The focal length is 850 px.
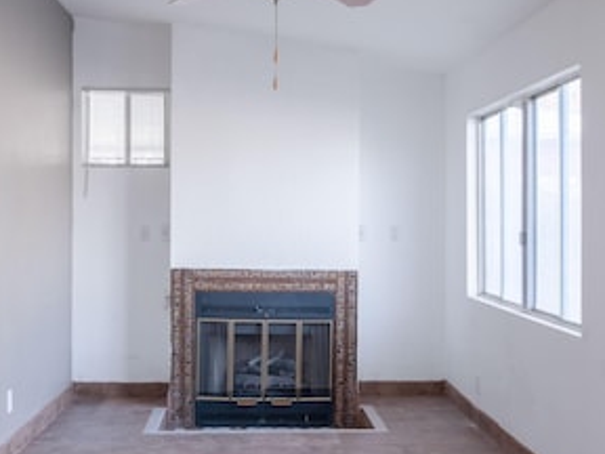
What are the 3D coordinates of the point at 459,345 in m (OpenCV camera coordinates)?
(1.10, 0.83, 5.95)

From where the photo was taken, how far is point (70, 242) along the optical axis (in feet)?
19.8

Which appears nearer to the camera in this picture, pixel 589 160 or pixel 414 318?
pixel 589 160

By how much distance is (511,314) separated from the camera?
4.80 metres

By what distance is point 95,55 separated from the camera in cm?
610

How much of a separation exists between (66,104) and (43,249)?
117 centimetres

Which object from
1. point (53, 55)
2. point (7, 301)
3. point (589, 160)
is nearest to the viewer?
point (589, 160)

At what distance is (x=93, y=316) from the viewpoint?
616 cm

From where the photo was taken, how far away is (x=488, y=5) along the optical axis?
431 centimetres

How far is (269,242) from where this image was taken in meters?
5.83

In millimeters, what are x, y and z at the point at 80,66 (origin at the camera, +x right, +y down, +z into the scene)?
(-1590, -1155, 6081)

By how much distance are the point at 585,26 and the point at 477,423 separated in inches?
106

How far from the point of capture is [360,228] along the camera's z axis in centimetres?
641

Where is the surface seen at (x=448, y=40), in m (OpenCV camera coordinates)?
(0.91, -1.16, 5.25)

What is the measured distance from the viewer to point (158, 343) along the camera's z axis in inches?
245

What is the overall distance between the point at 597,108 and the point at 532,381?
1.54 metres

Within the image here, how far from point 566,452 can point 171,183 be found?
323 cm

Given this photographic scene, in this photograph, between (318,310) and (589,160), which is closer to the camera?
(589,160)

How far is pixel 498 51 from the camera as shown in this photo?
5.03 meters

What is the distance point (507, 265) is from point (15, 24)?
3205 mm

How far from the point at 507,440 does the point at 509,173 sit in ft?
5.21

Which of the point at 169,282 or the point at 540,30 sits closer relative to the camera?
the point at 540,30

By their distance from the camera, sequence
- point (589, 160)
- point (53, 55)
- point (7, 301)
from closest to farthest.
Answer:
point (589, 160), point (7, 301), point (53, 55)
